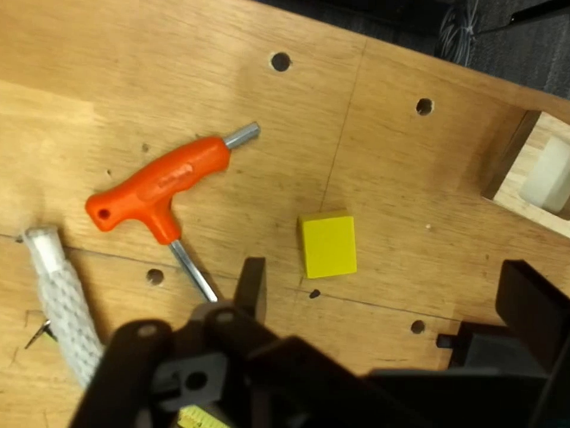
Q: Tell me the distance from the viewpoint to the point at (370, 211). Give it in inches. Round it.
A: roughly 10 in
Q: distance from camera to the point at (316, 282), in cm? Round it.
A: roughly 25 cm
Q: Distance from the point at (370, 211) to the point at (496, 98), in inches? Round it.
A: roughly 4 in
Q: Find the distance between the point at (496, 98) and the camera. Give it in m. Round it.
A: roughly 0.23 m
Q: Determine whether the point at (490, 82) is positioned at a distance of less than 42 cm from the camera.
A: yes
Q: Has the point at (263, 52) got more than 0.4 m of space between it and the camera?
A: no
